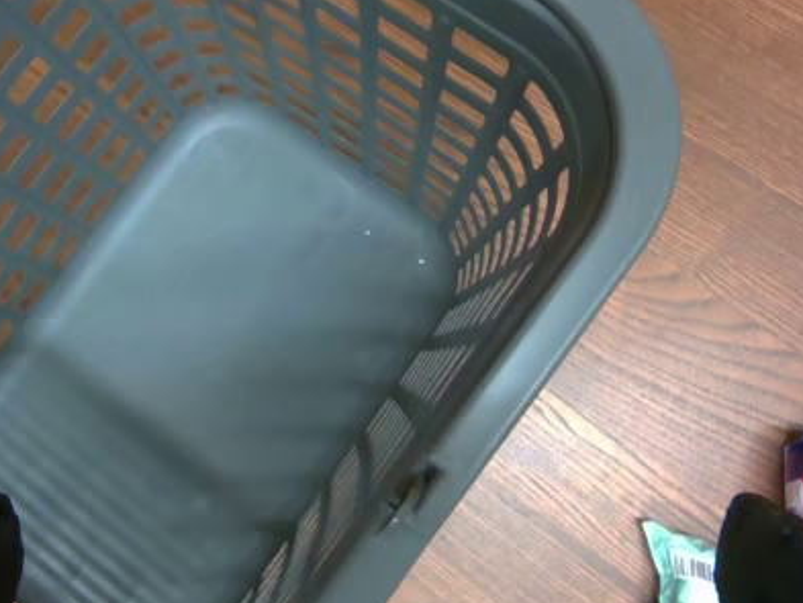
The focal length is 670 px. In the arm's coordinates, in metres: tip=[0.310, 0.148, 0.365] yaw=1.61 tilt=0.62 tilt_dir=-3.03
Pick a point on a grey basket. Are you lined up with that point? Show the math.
Grey basket: pixel (182, 199)
Going straight down, the gripper lands at: (377, 432)
Gap right in the picture ≈ -0.141 m
Gap up in the picture ≈ 0.162 m
Picture right, in the arm's axes = (cos(yaw), sin(yaw)) = (cos(1.61), sin(1.61)) = (-0.039, 0.999)
Picture up, in the arm's axes = (-sin(yaw), cos(yaw)) = (-0.999, -0.039)
Move = gap right × picture right + gap up × picture up = -0.141 × (-0.039, 0.999) + 0.162 × (-0.999, -0.039) = (-0.156, -0.147) m
New position = tip + move = (0.310, 0.148) + (-0.156, -0.147) = (0.154, 0.001) m
Length of the move = √((-0.156)² + (-0.147)²) = 0.214 m
Lined up (within 0.02 m)? 0.214 ≥ 0.02, so no
